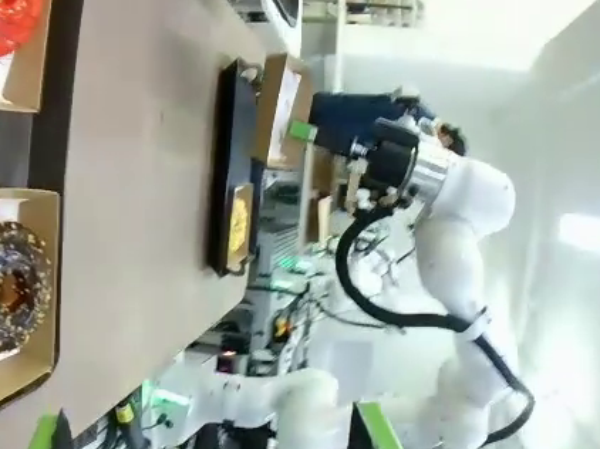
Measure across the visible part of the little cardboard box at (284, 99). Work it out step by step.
Real size ~ 14.9 cm
Edge pixels: (275, 166), (291, 56)
Apparent size = sqrt((291 - 275)**2 + (166 - 56)**2) = 111 px
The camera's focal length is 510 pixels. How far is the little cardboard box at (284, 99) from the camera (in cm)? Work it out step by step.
Depth = focal length * real size / apparent size = 510 * 14.9 / 111 = 68.5 cm
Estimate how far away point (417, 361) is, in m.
3.38
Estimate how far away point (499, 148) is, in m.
4.29
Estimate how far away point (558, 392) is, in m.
2.79
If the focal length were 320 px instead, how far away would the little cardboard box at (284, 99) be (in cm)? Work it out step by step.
Depth = focal length * real size / apparent size = 320 * 14.9 / 111 = 43.0 cm
